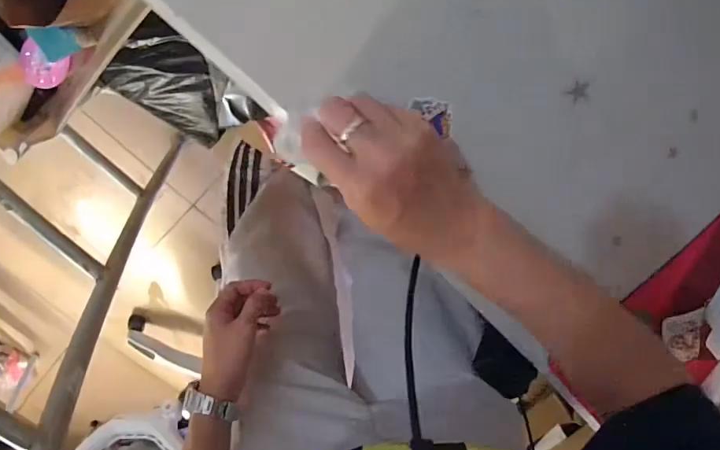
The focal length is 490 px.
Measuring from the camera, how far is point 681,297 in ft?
1.602

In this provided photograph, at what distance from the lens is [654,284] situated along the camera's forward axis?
0.475 metres

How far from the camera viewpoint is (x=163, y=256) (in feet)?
4.033

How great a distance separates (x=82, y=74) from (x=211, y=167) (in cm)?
62.3

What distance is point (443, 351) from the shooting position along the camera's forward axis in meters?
0.569

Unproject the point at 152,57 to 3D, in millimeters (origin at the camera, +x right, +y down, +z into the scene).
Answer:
(-302, -251, 638)

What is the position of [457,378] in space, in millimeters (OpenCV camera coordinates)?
(117, 181, 548)

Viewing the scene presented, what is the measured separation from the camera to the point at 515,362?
543 mm

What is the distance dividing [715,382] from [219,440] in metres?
0.674

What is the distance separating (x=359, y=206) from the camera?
0.981 feet

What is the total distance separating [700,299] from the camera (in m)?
0.493

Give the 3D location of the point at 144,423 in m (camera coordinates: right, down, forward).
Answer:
(-0.466, 0.431, 0.916)

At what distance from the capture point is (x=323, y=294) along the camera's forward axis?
0.725 metres

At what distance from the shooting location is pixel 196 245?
1226 millimetres
